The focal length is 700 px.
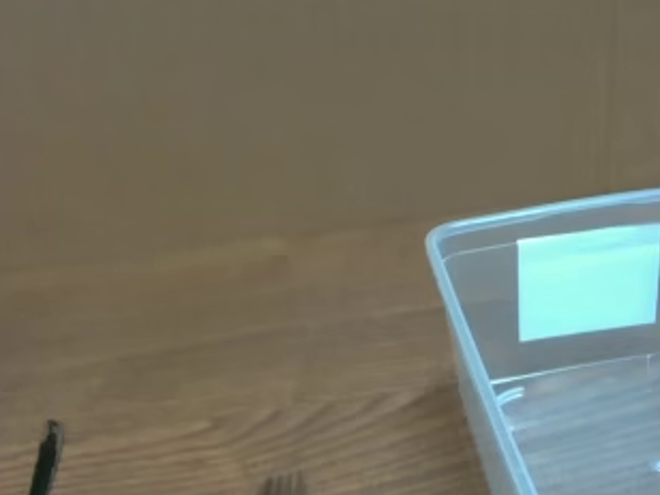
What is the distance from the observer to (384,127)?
0.589 meters

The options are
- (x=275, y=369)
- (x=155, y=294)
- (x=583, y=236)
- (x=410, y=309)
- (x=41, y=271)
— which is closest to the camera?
(x=583, y=236)

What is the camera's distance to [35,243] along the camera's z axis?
64.2 centimetres

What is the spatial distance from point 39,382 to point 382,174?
1.009ft

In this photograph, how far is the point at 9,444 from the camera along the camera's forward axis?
1.359 feet

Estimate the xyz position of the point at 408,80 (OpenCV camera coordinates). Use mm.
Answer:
(65, -135, 571)

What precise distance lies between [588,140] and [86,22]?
0.410 meters

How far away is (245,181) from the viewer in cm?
61.2

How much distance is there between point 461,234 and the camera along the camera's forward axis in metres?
0.342

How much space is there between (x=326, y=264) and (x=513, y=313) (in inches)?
8.84

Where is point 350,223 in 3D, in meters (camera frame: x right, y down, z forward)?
(0.020, -0.020, 0.626)

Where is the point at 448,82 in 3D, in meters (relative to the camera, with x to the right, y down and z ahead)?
(0.098, -0.134, 0.571)

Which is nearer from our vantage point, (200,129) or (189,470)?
(189,470)

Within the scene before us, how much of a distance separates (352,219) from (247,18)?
18.4cm

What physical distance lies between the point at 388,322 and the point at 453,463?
0.143 m

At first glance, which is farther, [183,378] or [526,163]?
[526,163]

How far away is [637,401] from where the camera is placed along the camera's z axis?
34.7 cm

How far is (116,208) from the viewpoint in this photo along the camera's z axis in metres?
0.626

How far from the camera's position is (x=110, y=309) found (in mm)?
551

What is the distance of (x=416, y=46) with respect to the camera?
1.835ft

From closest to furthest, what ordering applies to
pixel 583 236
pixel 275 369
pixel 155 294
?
pixel 583 236 < pixel 275 369 < pixel 155 294

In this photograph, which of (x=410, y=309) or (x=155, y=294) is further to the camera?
(x=155, y=294)

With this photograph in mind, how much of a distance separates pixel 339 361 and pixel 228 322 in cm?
10.3
